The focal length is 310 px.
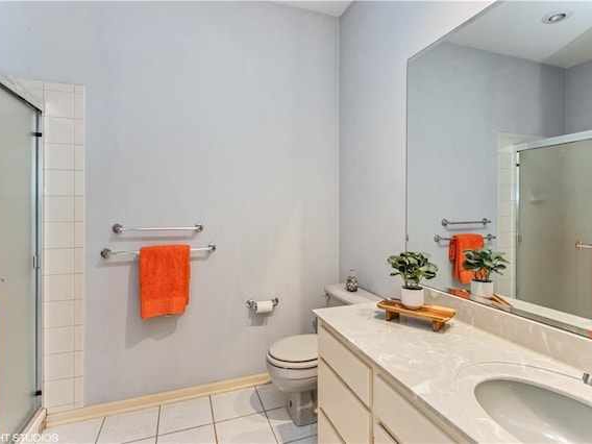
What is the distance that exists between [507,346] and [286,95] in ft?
6.46

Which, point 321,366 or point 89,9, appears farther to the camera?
point 89,9

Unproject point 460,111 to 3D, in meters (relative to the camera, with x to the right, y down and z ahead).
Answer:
(0.76, -0.51, 1.41)

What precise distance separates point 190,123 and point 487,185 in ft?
5.71

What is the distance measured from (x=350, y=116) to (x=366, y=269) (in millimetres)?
1084

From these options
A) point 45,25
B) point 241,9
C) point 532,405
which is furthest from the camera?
point 241,9

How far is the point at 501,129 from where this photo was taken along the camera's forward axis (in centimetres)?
119

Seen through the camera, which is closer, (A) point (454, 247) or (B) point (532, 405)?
(B) point (532, 405)

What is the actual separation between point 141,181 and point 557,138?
2.05 metres

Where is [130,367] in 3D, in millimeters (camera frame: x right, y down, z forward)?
(-1013, 895, 1970)

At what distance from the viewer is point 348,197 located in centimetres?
226

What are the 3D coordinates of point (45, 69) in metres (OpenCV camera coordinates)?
(-1.39, -0.85, 1.80)

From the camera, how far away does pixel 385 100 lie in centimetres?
183

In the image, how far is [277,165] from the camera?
2242 millimetres

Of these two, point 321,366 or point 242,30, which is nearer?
point 321,366

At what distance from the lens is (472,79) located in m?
1.34

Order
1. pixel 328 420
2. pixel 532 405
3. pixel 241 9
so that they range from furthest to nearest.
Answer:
pixel 241 9 > pixel 328 420 > pixel 532 405

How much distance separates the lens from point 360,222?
2112mm

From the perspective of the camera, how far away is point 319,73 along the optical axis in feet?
7.68

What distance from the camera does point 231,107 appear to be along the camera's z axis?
214cm

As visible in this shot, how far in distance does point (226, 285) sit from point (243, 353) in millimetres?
503

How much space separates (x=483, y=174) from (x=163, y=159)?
1.78 metres

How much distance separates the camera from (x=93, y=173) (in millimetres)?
1880
